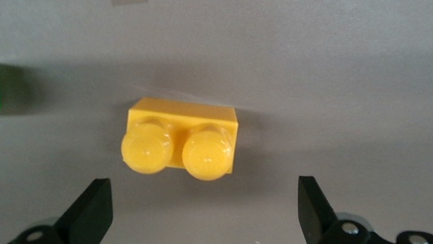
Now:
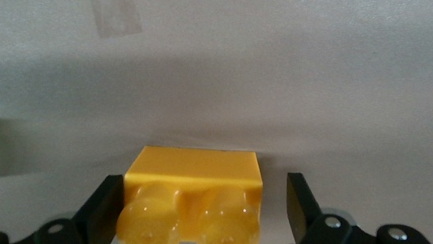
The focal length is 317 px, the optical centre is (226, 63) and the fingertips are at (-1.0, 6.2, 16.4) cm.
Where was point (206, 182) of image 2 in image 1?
[192, 120]
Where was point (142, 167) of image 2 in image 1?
[141, 107]
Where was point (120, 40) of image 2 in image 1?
[129, 7]
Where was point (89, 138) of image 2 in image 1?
[98, 88]
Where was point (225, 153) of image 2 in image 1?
[210, 106]
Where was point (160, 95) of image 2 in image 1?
[159, 56]
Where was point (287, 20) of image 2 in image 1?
[267, 1]
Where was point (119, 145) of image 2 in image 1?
[122, 95]
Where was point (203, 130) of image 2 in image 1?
[193, 87]
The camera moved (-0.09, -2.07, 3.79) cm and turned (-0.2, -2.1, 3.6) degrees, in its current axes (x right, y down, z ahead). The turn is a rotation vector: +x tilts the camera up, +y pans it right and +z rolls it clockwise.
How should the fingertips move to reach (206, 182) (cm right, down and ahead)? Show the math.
In image 1: (192, 120)
Lens distortion: small
Without the rotation = (192, 120) rotated by (0.2, 2.1, -3.6) degrees = (207, 120)
Parallax in y = 120 - 182 = -62 px
Pixels from centre = 120 - 63 = 57 px
Depth = (focal length · move down - pixels from centre · move ahead) / parallax = (317 · (-2.07) - 57 · 3.79) / (-62) = (-656.19 - 216.03) / (-62) = -872.22 / (-62) = 14.1 cm
Right of the camera = (x - centre x) · depth / focal length = (206 - 226) · 14.1 / 317 = -0.9 cm
Down from the camera = (y - centre y) · depth / focal length = (182 - 63) · 14.1 / 317 = 5.3 cm
From the fingertips = (right, down, depth) - fingertips = (-0.9, 5.3, 14.1) - (-1.0, 6.2, 16.4) = (0.1, -0.9, -2.3) cm
Between the fingers? maybe
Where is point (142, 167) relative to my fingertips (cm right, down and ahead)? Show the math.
In image 1: (141, 107)
Lens distortion: small
Without the rotation = (141, 107) rotated by (0.2, 2.1, -3.6) degrees = (156, 110)
Parallax in y = 110 - 167 = -57 px
Pixels from centre = 110 - 63 = 47 px
Depth = (focal length · move down - pixels from centre · move ahead) / parallax = (317 · (-2.07) - 47 · 3.79) / (-57) = (-656.19 - 178.13) / (-57) = -834.32 / (-57) = 14.6 cm
Right of the camera = (x - centre x) · depth / focal length = (142 - 226) · 14.6 / 317 = -3.9 cm
Down from the camera = (y - centre y) · depth / focal length = (167 - 63) · 14.6 / 317 = 4.8 cm
From the fingertips = (right, down, depth) - fingertips = (-3.9, 4.8, 14.6) - (-1.0, 6.2, 16.4) = (-2.9, -1.4, -1.8) cm
Between the fingers? maybe
